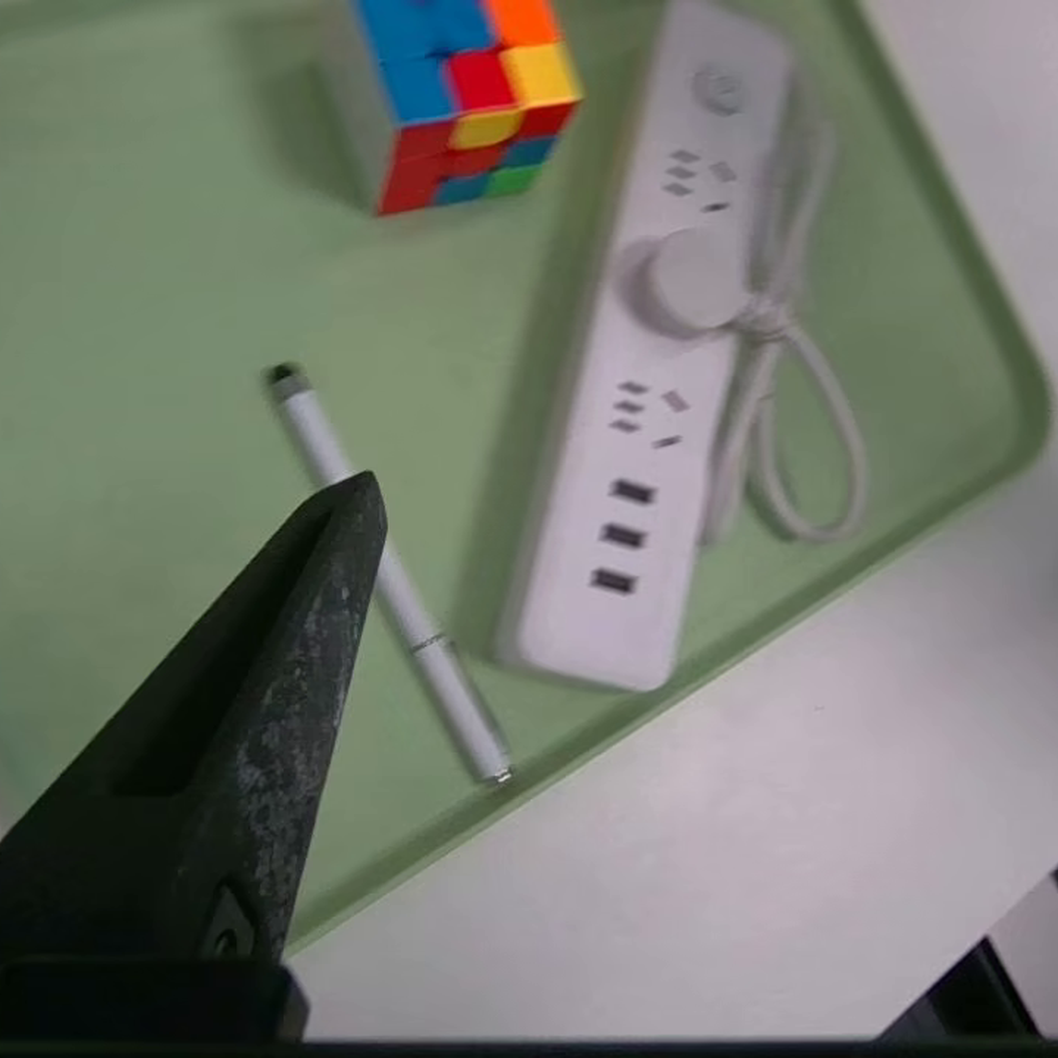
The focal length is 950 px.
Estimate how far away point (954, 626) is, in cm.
37.0
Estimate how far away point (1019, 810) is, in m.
0.37
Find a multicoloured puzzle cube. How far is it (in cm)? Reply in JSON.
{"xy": [447, 68], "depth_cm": 25.9}
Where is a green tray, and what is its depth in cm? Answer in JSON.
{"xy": [49, 232], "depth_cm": 26.6}
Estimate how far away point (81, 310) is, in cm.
26.7
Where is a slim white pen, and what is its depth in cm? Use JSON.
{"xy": [434, 651], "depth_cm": 28.3}
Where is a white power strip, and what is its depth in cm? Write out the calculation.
Position in the image: (604, 575)
Endpoints: (584, 326), (734, 363)
Apparent span = √((734 − 584)² + (363 − 326)²) = 154 px
True span ≈ 5.0 cm
Depth = focal length × true span ÷ apparent span = 950 × 5.0 ÷ 154 = 30.8 cm
